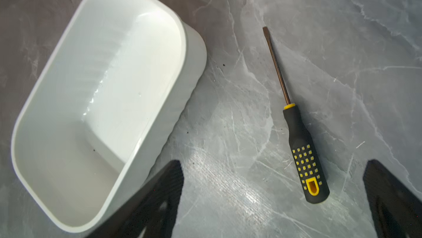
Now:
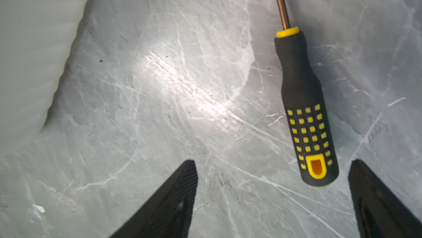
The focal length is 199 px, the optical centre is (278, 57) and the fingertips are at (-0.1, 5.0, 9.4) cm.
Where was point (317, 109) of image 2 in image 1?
[308, 147]
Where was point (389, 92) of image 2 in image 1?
[354, 138]
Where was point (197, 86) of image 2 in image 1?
[240, 144]
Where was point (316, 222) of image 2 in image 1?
out of view
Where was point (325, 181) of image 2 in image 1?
[320, 198]
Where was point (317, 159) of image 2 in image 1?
[312, 180]
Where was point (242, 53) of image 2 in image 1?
[266, 121]
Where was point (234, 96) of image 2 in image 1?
[262, 149]
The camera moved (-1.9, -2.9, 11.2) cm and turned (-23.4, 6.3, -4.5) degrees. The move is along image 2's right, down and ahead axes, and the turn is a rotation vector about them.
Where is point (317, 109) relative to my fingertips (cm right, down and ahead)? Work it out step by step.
Match in image 1: (308, 147)
Lens distortion: small, but non-square pixels can throw off triangulation
Depth ≈ 11.5 cm
Right of the camera ≈ 2.2 cm
Down from the camera ≈ 2.8 cm
Offset = (right, down, depth) − fingertips = (2.2, 2.8, 11.5) − (-0.1, 5.0, 9.4) = (2.3, -2.2, 2.1) cm
Between the fingers? no
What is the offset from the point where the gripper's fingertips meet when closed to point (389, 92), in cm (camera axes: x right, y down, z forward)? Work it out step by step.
Match in image 1: (354, 138)
Lens distortion: small
Corrected for the turn = (354, 138) rotated by (23.4, -6.3, 4.5) degrees = (322, 56)
Parallax in x = 322 − 389 = -67 px
Pixels from centre = 322 − 278 = 44 px
Depth = (focal length × move right − pixels from centre × move ahead) ÷ parallax = (199 × (-1.9) − 44 × 11.2) ÷ (-67) = (-378.1 − 492.8) ÷ (-67) = -870.9 ÷ (-67) = 13.0 cm
Right of the camera ≈ 7.2 cm
Down from the camera ≈ 2.1 cm
Offset = (right, down, depth) − fingertips = (7.2, 2.1, 13.0) − (-0.1, 5.0, 9.4) = (7.3, -2.9, 3.6) cm
Between the fingers? no
